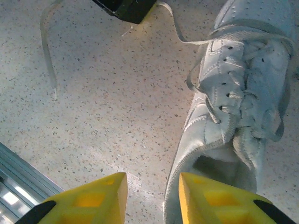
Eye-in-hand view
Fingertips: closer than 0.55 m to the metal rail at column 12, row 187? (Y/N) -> Y
